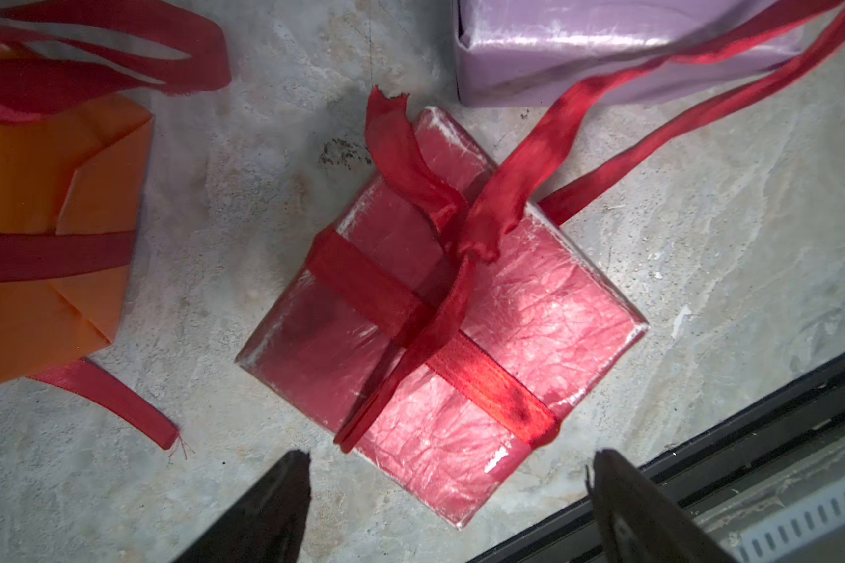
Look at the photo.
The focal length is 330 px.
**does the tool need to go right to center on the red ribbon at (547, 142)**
yes

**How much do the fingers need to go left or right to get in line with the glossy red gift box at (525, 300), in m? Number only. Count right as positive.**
0.03

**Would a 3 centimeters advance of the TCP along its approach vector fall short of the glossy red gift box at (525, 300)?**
yes

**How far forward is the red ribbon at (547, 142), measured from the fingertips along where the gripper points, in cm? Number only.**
8

